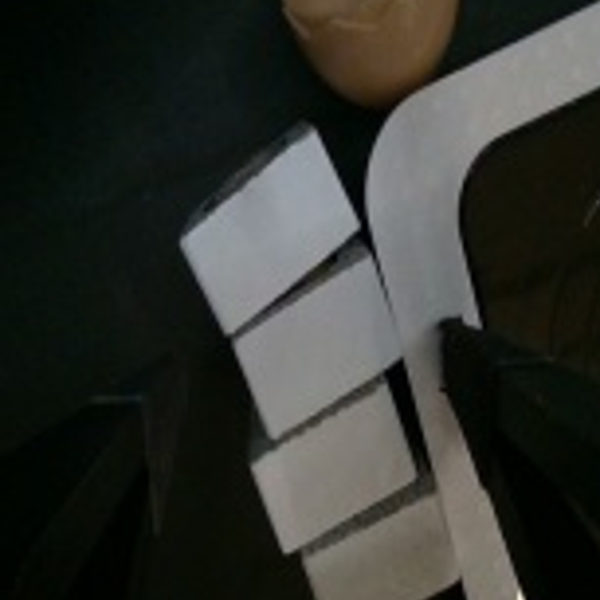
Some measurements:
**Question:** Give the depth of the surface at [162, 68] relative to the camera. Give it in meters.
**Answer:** The surface at [162, 68] sits about 0.163m away.

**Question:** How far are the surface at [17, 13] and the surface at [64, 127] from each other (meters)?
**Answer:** I get 0.025m.

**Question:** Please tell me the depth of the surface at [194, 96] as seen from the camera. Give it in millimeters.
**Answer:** Its depth is about 164mm.

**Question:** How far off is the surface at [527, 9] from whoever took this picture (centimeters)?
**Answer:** That's 15.9cm.

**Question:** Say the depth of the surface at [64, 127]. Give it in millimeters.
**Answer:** The camera is 165mm from the surface at [64, 127].

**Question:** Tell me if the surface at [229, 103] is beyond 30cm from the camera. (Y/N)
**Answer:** N

